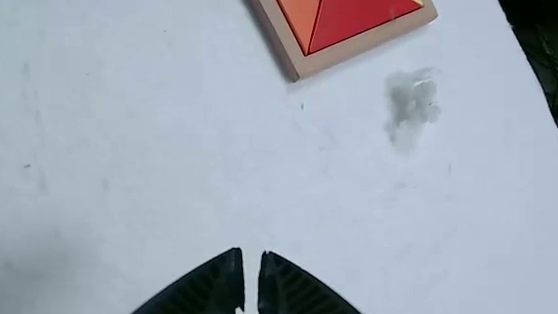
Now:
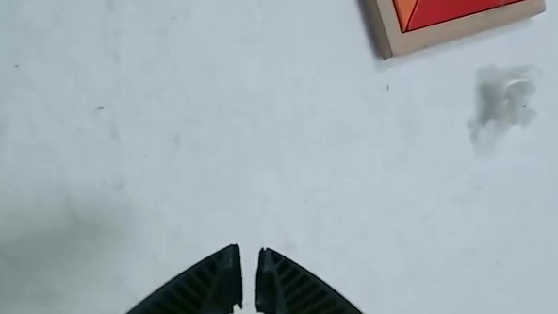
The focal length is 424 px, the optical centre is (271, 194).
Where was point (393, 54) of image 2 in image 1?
[300, 76]
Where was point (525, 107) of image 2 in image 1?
[430, 104]
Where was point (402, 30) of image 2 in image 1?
[305, 54]
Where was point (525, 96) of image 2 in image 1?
[429, 95]
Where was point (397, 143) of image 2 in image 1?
[319, 155]
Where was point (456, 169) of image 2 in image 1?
[379, 170]
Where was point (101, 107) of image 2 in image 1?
[28, 165]
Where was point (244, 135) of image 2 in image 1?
[170, 168]
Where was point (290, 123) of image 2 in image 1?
[214, 151]
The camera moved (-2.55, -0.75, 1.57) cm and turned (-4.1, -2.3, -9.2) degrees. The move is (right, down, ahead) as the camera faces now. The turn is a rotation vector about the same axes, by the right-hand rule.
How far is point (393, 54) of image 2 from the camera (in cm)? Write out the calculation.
Match in image 1: (300, 76)
Lens distortion: small
With the camera's turn undone = (300, 76) rotated by (4.1, 2.3, 9.2) degrees = (339, 50)
Shift in x = 339 - 393 = -54 px
Pixels from centre = 339 - 271 = 68 px
Depth = (focal length · move right - pixels from centre · move ahead) / shift = (424 · (-2.55) - 68 · 1.57) / (-54) = (-1081.2 - 106.76) / (-54) = -1187.96 / (-54) = 22.0 cm
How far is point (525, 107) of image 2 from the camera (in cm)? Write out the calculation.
Match in image 1: (430, 104)
Lens distortion: small
With the camera's turn undone = (430, 104) rotated by (4.1, 2.3, 9.2) degrees = (468, 99)
Shift in x = 468 - 525 = -57 px
Pixels from centre = 468 - 271 = 197 px
Depth = (focal length · move right - pixels from centre · move ahead) / shift = (424 · (-2.55) - 197 · 1.57) / (-57) = (-1081.2 - 309.29) / (-57) = -1390.49 / (-57) = 24.4 cm
